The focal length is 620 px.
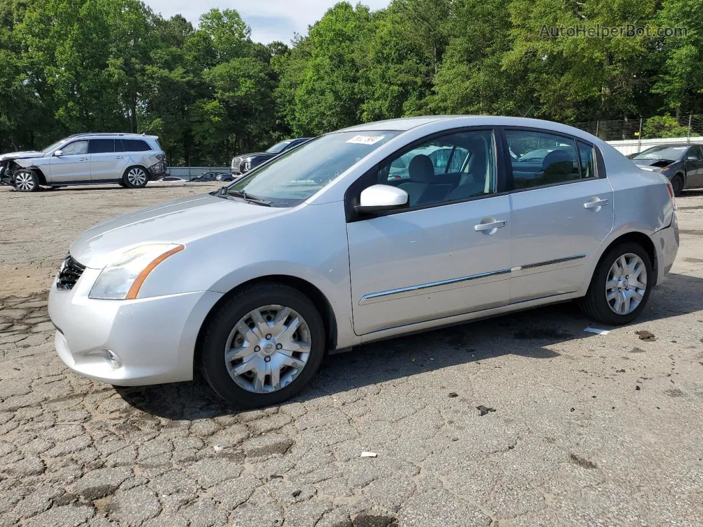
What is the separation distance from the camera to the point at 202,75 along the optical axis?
59038mm

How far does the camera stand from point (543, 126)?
15.7ft

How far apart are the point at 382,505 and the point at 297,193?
2103 mm

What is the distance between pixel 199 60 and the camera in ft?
216

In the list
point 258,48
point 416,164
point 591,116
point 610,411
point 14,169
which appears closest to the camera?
point 610,411

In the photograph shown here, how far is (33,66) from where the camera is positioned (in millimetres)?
51400

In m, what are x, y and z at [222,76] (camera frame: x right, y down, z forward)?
(-12.15, -17.67, 58.61)

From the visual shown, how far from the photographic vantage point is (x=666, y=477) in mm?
2805

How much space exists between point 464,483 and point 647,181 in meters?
3.39

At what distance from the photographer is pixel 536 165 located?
4587 millimetres

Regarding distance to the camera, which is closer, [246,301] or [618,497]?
[618,497]

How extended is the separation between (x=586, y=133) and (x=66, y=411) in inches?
169

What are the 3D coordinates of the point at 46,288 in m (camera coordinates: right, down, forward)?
(-3.16, 0.26, 6.45)

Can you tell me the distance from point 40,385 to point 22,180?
16.2 meters

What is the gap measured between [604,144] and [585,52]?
3289 cm

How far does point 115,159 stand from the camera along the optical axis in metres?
18.7

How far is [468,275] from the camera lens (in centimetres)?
418

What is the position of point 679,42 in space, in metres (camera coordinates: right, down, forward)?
(18.56, -12.51, 34.89)

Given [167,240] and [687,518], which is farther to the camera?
[167,240]

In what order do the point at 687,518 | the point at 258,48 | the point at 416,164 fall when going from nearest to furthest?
the point at 687,518, the point at 416,164, the point at 258,48

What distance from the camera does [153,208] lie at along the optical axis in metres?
4.59

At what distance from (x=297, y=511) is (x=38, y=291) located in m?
4.84

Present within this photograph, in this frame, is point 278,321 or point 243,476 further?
point 278,321
